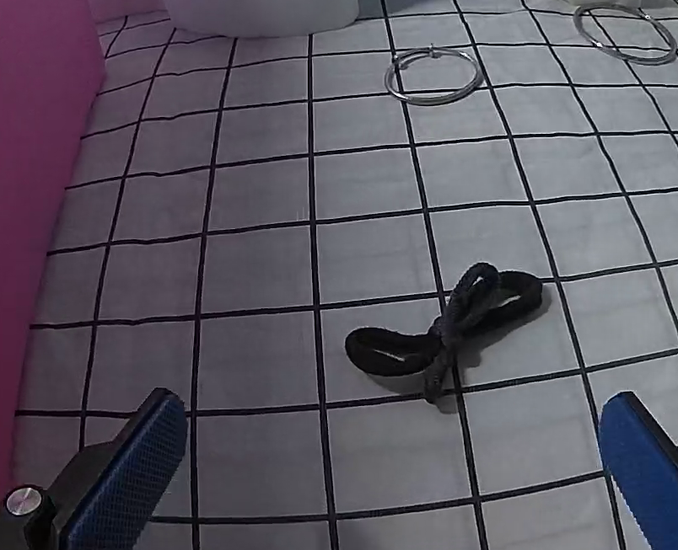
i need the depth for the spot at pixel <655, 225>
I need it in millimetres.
about 202mm
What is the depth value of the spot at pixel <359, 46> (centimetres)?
about 27.9cm
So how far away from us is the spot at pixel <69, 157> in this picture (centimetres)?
about 24.4cm
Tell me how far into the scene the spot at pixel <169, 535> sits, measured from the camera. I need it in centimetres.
about 15.9cm
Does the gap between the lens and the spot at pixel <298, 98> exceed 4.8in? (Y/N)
Y
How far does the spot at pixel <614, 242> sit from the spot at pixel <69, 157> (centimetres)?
about 26.9cm
